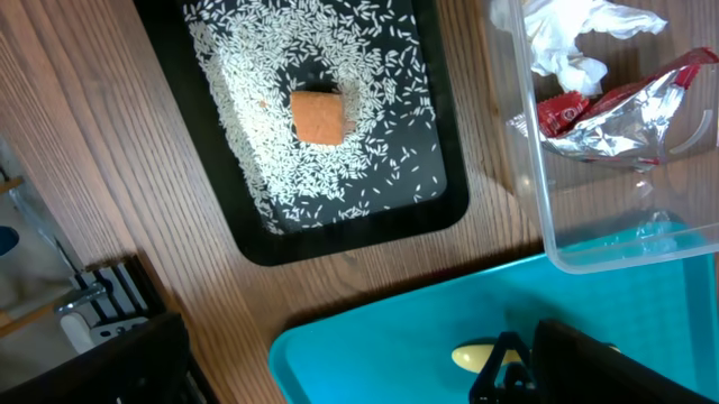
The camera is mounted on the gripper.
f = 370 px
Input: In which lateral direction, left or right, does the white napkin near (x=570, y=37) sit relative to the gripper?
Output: Going by the photo, right.
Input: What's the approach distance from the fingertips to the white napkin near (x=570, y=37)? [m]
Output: It's 0.176 meters.
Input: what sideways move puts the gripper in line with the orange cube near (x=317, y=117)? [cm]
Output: 3.1 centimeters to the left.
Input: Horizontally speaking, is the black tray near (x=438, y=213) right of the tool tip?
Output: Yes
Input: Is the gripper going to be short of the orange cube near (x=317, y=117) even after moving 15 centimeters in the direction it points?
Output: Yes
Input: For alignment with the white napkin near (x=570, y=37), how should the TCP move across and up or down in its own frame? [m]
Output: The gripper should go 0.130 meters to the right and 0.066 meters up.
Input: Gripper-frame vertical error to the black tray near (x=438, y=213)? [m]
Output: The gripper's vertical error to the black tray near (x=438, y=213), expressed in its own frame, is 0.068 meters down.
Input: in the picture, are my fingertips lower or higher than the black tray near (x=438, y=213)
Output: In the picture, the fingertips appear lower than the black tray near (x=438, y=213).
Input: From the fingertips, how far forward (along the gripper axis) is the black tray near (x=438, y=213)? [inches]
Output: 7.7 inches from the fingertips.
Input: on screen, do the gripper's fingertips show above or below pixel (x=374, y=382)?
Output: The gripper's fingertips appear above pixel (x=374, y=382) in the image.
